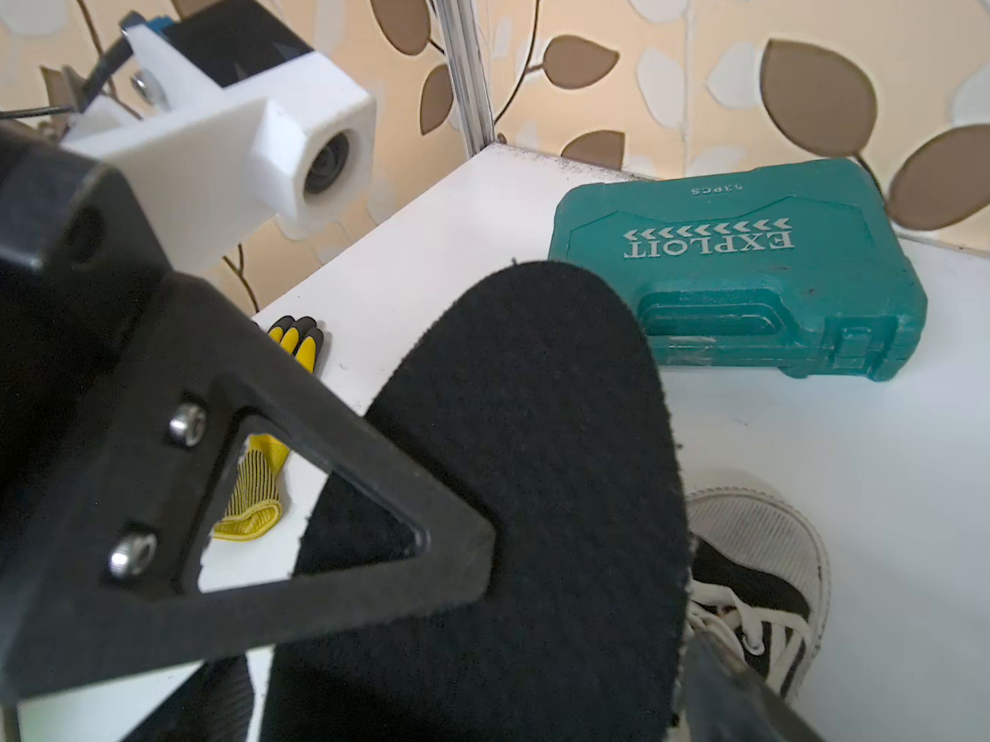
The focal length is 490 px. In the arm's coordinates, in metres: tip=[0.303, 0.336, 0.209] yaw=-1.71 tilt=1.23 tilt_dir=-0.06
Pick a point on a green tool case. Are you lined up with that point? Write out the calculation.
Green tool case: pixel (756, 265)
Spot straight below the gripper: (463, 684)
Error right in the picture ≈ 0.191 m
Error up in the picture ≈ 0.281 m
Picture right, in the arm's axes = (cos(yaw), sin(yaw)) = (cos(-1.71), sin(-1.71)) = (-0.139, -0.990)
Picture up, in the arm's axes = (-sin(yaw), cos(yaw)) = (0.990, -0.139)
Move = error right × picture right + error up × picture up = 0.191 × (-0.139, -0.990) + 0.281 × (0.990, -0.139) = (0.252, -0.228) m
Goal = tip + move = (0.303, 0.336) + (0.252, -0.228) = (0.555, 0.108) m
Length of the move = √(0.252² + (-0.228)²) = 0.340 m
Lined up (within 0.02 m)? 0.340 ≥ 0.02, so no
